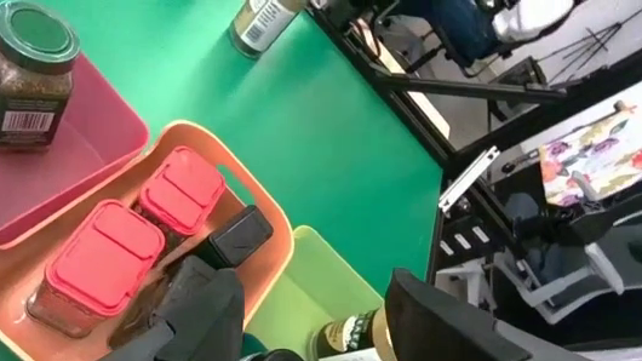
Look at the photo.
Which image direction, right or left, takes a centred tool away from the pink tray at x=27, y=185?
right
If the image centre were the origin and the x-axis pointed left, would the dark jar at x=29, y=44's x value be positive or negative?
positive
